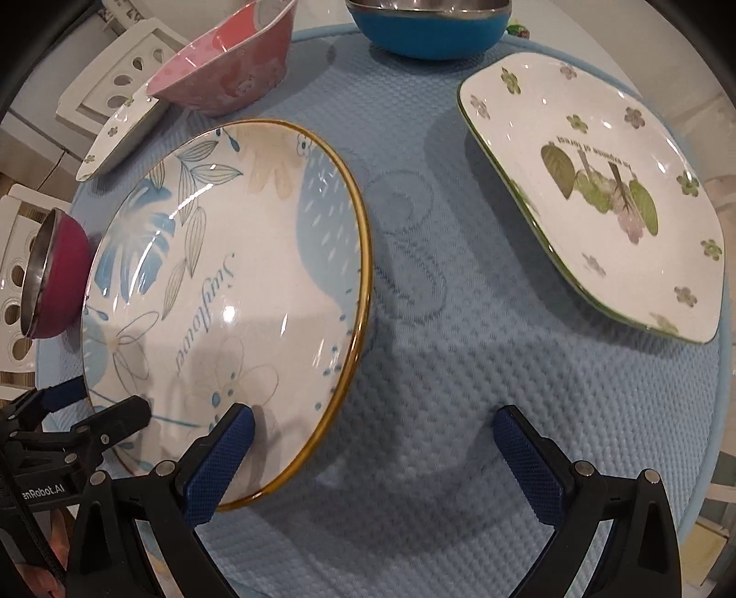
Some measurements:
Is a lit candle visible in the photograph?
No, there is none.
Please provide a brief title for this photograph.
Robot gripper above decorated tableware
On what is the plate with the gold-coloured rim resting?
The plate is resting on a table covered with a textured blue cloth.
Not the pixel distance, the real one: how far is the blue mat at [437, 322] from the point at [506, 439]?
59mm.
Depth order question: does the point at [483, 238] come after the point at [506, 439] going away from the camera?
Yes.
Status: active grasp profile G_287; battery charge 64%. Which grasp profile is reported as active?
The active grasp profile is G_287.
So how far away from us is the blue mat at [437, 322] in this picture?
123mm.
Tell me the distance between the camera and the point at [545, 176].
115mm.
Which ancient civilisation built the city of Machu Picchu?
The Inca civilisation
